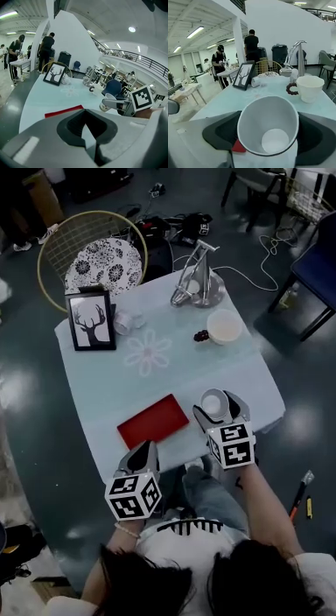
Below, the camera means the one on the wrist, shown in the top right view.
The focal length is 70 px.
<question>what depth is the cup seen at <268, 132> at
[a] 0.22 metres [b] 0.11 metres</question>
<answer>b</answer>
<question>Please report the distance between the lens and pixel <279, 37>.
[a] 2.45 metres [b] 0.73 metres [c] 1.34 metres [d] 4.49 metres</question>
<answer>a</answer>
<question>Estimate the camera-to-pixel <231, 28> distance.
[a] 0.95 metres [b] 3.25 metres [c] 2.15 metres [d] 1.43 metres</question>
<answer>b</answer>
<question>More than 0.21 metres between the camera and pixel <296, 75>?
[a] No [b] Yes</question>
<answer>b</answer>
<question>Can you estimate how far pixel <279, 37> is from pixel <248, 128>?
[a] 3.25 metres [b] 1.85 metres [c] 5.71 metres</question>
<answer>a</answer>
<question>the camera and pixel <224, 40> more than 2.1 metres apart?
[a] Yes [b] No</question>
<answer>a</answer>
